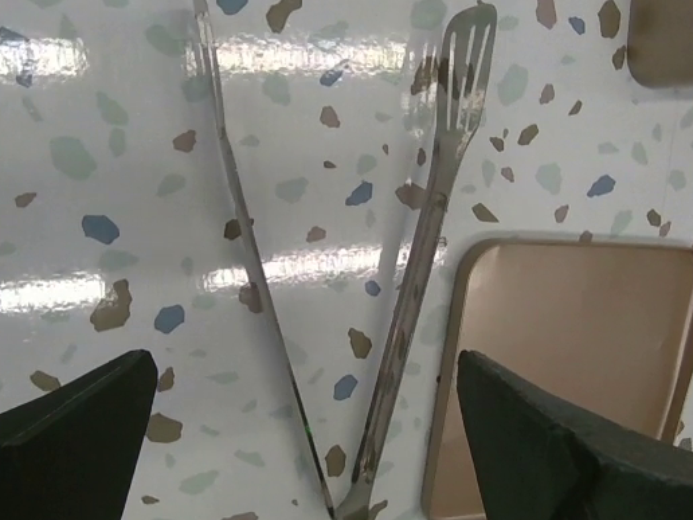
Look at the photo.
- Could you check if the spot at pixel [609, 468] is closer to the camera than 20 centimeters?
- Yes
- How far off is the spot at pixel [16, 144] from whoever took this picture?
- About 0.208 meters from the camera.
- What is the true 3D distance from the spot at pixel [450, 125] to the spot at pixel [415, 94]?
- Looks like 0.025 meters.
